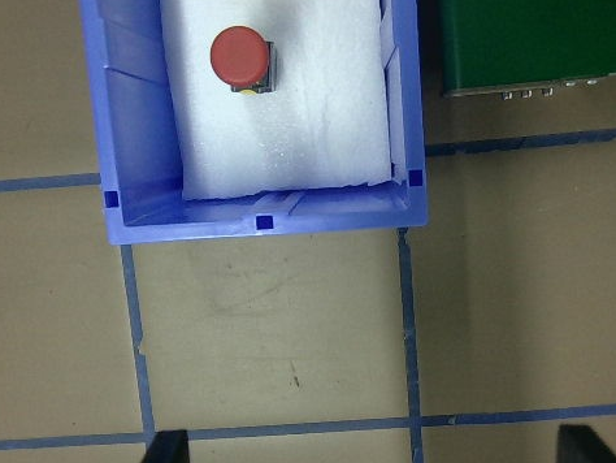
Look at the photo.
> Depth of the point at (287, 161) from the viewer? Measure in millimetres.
489 millimetres
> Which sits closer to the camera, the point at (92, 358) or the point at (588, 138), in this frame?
the point at (588, 138)
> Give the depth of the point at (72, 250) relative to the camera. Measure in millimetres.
549 millimetres
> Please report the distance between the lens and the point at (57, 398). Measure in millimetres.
580 millimetres
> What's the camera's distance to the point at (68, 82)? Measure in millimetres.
531 millimetres
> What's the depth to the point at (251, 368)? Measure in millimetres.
557 millimetres
